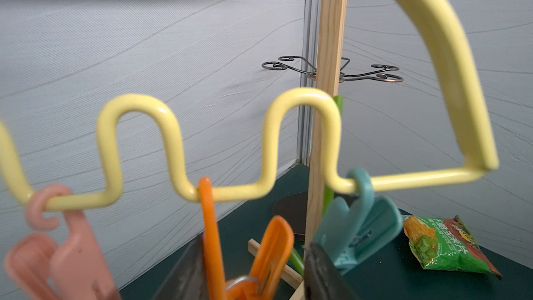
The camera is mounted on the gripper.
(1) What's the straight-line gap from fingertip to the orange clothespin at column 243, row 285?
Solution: Around 0.6 in to the orange clothespin at column 243, row 285.
